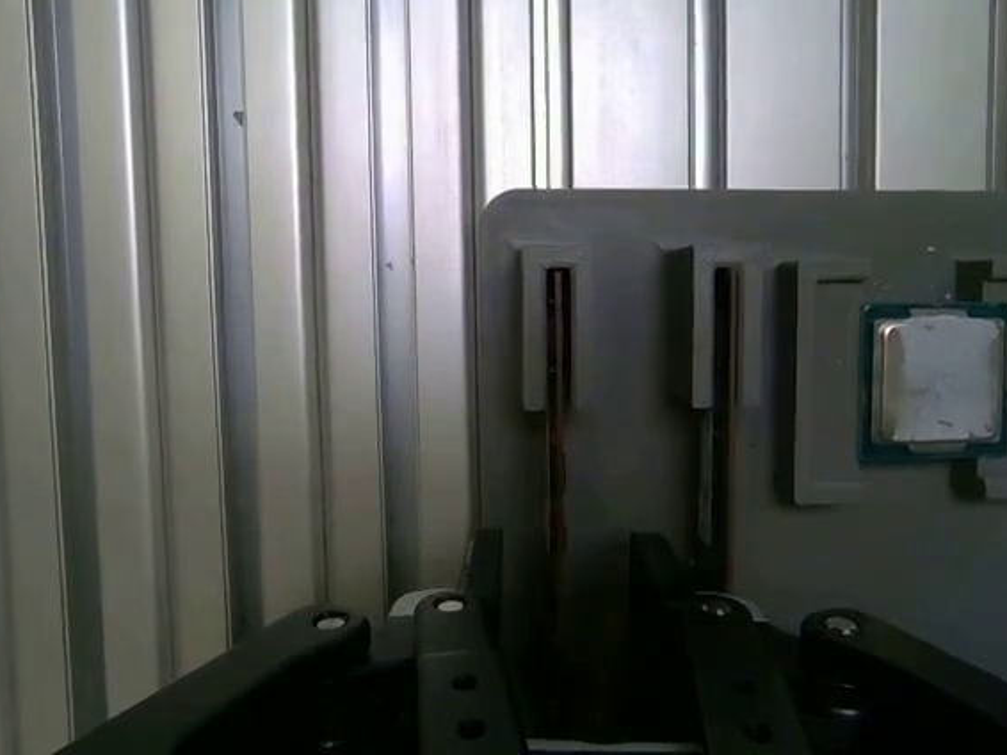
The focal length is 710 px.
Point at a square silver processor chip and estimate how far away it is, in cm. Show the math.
Location: (938, 362)
Edges: (938, 312), (938, 447)
Size in the image = 447 - 312 = 135 px
True size: about 3.2 cm
Depth = focal length * true size / size in the image = 710 * 3.2 / 135 = 16.8 cm
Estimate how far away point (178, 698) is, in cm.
8.2
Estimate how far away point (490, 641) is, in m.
0.10
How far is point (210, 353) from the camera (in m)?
0.17
